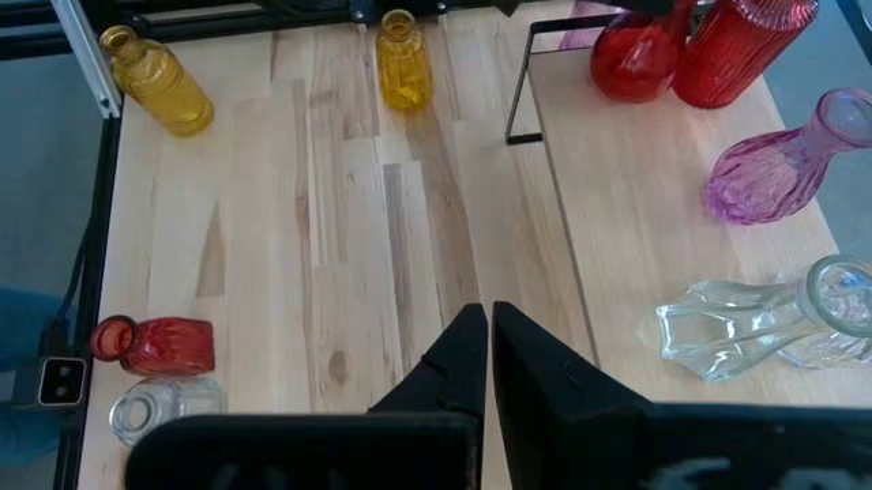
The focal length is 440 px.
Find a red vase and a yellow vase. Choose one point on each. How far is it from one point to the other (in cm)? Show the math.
Red vase: at (161, 346), depth ~ 38.1 cm
Yellow vase: at (153, 79), depth ~ 45.1 cm
Difference in the image plane ~ 26.4 cm
Depth difference = 45.1 - 38.1 = 7.0 cm
Total distance = sqrt(difference in the image plane**2 + depth difference**2) = sqrt(26.4**2 + 7.0**2) = 27.3 cm
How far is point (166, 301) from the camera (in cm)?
46.8
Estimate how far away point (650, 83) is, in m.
0.337
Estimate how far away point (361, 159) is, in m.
0.519
